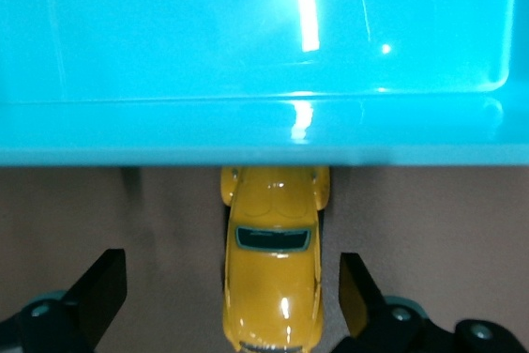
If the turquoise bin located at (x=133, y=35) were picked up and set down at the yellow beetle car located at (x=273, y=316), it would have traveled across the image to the right.
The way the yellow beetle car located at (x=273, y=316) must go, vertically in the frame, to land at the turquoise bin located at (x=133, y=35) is up.
